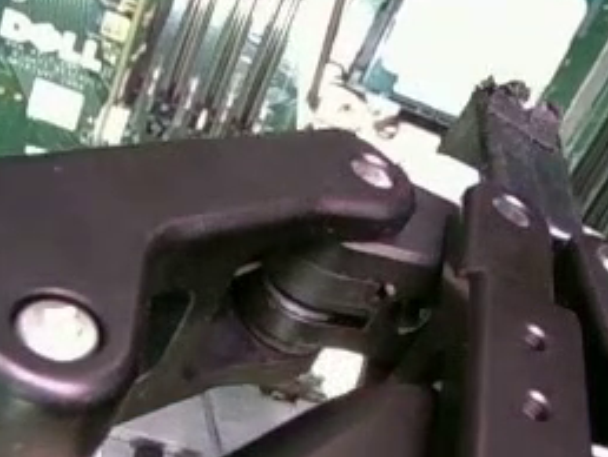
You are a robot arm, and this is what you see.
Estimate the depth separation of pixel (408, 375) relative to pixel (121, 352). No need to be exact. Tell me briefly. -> Estimated 4 centimeters.
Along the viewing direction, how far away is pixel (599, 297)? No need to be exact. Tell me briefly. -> About 11 centimeters from the camera.
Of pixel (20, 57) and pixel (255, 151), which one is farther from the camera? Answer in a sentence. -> My answer is pixel (20, 57).
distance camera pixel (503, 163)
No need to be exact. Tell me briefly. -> Roughly 14 centimeters from the viewpoint.
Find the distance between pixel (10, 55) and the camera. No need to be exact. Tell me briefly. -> Depth: 25 centimeters.
